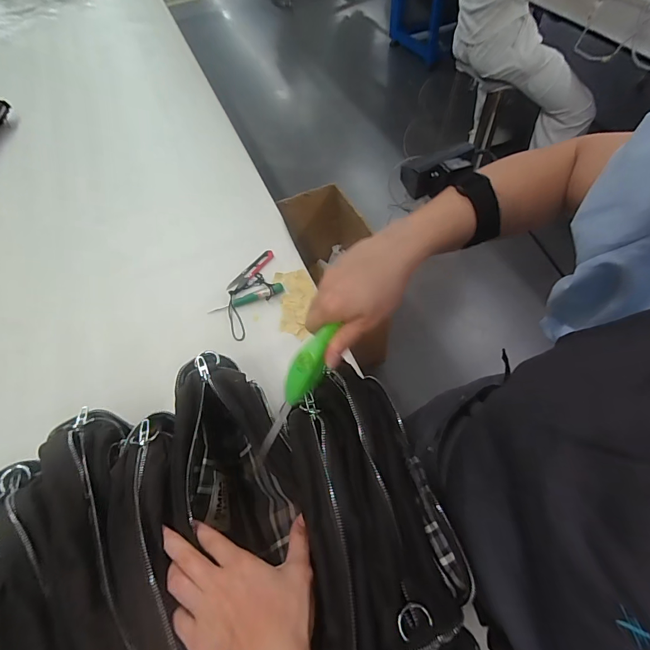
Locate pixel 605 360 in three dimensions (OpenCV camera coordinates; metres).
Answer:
(0.181, 0.023, 0.242)

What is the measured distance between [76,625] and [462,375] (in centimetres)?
155.6

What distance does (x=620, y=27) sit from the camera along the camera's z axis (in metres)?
1.310

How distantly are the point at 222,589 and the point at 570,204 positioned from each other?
445mm

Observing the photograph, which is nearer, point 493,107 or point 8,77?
point 8,77

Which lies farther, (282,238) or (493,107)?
(493,107)

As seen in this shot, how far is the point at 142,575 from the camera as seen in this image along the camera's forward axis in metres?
0.323

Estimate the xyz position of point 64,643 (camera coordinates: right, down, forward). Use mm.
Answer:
(-210, 256, 303)

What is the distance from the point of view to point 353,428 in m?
0.379

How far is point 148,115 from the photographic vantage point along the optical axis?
39.72 inches

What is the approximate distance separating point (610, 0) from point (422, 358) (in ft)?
4.746

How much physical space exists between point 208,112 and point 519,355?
1451 mm

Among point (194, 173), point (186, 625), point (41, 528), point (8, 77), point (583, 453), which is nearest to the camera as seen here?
point (583, 453)

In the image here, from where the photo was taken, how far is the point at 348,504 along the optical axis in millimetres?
335

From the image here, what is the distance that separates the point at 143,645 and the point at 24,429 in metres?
0.570

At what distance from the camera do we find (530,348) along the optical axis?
5.209 feet

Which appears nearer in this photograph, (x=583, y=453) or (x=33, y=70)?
(x=583, y=453)

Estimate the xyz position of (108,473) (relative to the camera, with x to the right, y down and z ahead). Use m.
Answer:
(-0.218, 0.149, 0.380)

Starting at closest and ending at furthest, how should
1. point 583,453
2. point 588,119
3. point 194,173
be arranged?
1. point 583,453
2. point 194,173
3. point 588,119

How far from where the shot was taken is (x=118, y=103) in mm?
1112

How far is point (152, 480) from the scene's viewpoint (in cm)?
35.0

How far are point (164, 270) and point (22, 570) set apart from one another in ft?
1.815

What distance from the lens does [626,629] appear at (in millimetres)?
195
